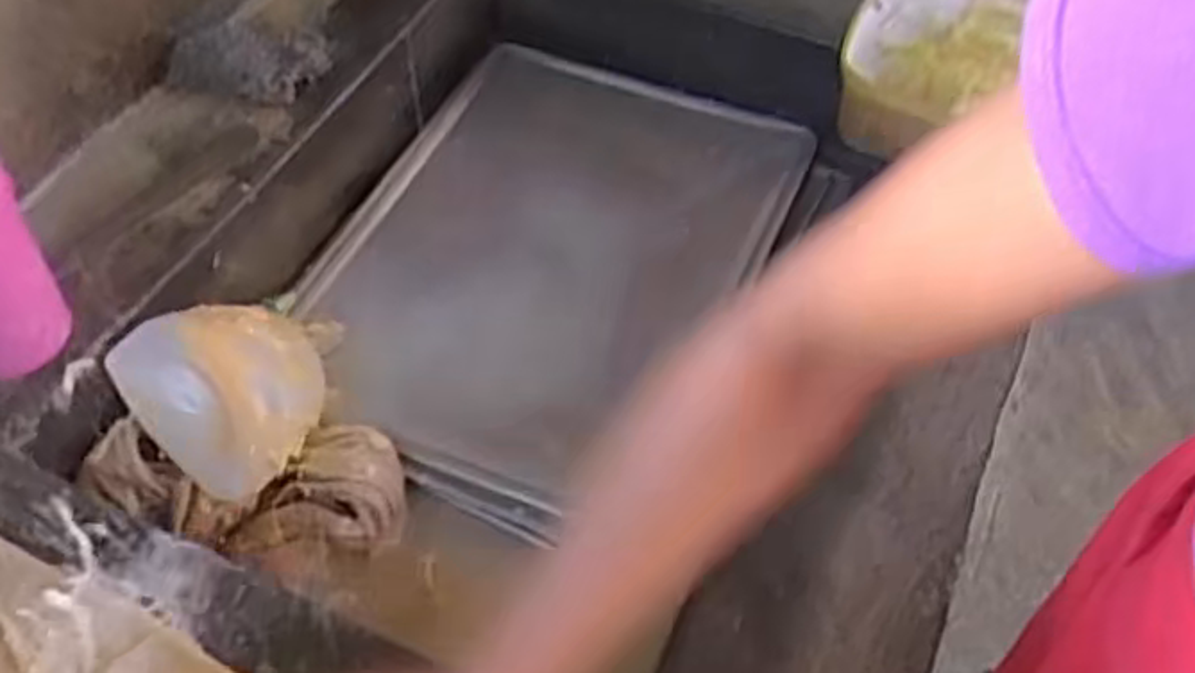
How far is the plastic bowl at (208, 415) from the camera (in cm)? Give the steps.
Edges: (109, 378), (326, 378)
Real size ≈ 15.5 cm
Size in pixels = 326 − 109 = 217 px
Focal length ≈ 1100 px
Distance = focal length × real size ÷ size in pixels = 1100 × 15.5 ÷ 217 = 78.6 cm
